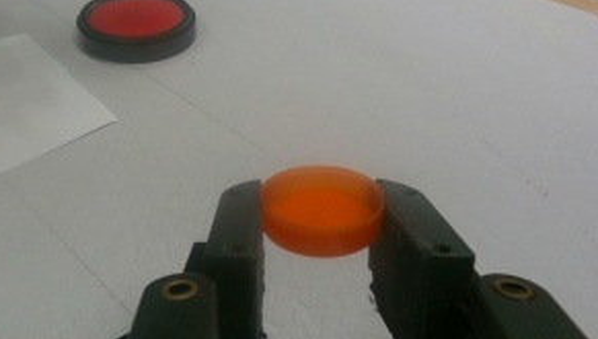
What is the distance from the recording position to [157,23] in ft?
0.86

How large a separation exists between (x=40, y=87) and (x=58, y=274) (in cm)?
12.1

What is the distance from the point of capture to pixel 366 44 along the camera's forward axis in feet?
0.96

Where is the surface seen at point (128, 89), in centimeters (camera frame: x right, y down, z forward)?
(-9.0, -4.2, 23.5)

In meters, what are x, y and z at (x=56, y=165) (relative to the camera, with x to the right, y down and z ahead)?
(-0.106, -0.002, 0.190)

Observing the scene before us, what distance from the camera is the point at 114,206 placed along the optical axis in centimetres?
17.7

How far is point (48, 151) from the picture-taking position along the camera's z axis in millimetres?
196

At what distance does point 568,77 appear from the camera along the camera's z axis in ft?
0.93

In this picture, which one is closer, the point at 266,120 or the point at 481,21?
the point at 266,120

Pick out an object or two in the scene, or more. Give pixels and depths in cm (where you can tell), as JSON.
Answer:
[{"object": "desk", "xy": [461, 79], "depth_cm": 27.1}, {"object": "orange cap", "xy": [321, 210]}]

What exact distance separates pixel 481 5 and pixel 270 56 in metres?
0.18

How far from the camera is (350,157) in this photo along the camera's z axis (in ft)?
0.69

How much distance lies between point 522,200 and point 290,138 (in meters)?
0.11

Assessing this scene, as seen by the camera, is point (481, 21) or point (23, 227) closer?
point (23, 227)

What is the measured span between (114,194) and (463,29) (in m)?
0.26

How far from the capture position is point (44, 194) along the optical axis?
0.583ft

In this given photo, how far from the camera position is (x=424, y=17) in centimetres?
32.6

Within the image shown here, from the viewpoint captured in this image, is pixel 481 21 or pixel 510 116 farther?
pixel 481 21
